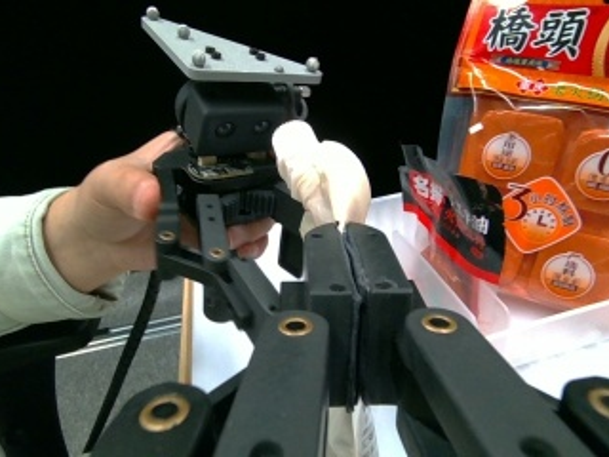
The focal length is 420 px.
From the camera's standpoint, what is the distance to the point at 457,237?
11.04 inches

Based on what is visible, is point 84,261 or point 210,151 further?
point 84,261

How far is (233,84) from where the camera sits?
210 mm

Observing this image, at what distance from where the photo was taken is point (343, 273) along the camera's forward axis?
0.087 meters

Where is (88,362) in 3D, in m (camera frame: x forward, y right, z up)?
(1.282, -0.672, -0.417)

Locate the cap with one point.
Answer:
(322,181)

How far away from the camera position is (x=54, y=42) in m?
0.690

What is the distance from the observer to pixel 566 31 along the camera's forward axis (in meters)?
0.296

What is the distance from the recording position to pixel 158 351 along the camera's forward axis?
131.8 cm

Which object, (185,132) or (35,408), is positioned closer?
(185,132)

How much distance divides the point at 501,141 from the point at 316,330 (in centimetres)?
30.9

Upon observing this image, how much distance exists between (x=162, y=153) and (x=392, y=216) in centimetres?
21.6

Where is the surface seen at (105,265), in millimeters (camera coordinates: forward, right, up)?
(276, -133, -25)

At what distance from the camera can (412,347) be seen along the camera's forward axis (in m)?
0.069

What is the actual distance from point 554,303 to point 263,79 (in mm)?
284

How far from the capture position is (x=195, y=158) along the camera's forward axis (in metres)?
0.213

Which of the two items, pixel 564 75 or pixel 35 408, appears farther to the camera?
pixel 35 408

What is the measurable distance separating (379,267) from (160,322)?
4.827 feet
